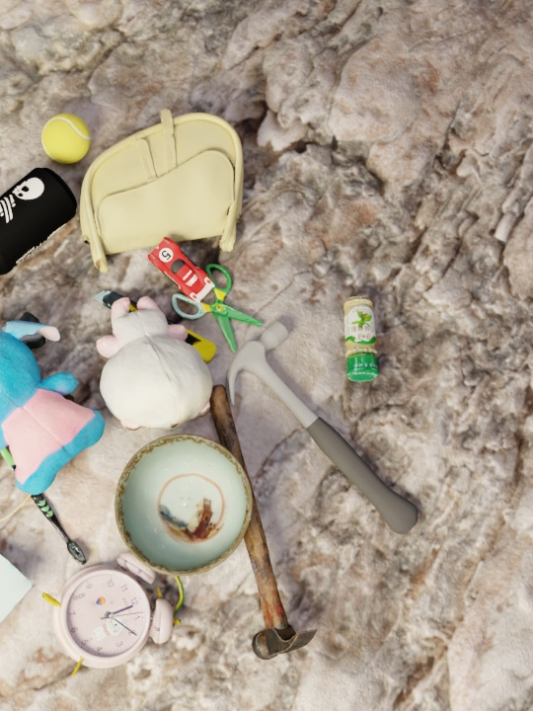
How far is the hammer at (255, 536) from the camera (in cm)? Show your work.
Opposite edges: (213, 387), (307, 643)
Physical size parallel to the image plane ≈ 32.6 cm
Apparent size = √((307 - 213)² + (643 - 387)²) = 273 px
Focal length ≈ 910 px
Depth = focal length × physical size / apparent size = 910 × 32.6 / 273 = 108.7 cm
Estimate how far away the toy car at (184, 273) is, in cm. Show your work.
Opposite edges: (157, 244), (208, 294)
Physical size parallel to the image plane ≈ 9.1 cm
Apparent size = √((208 - 157)² + (294 - 244)²) = 71 px
Depth = focal length × physical size / apparent size = 910 × 9.1 / 71 = 116.6 cm
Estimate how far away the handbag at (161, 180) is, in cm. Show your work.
Opposite edges: (80, 191), (242, 191)
Physical size parallel to the image plane ≈ 21.3 cm
Apparent size = 242 - 80 = 162 px
Depth = focal length × physical size / apparent size = 910 × 21.3 / 162 = 119.6 cm
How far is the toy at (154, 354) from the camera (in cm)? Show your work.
Opposite edges: (147, 295), (147, 427)
Physical size parallel to the image plane ≈ 16.3 cm
Apparent size = 427 - 295 = 132 px
Depth = focal length × physical size / apparent size = 910 × 16.3 / 132 = 112.4 cm
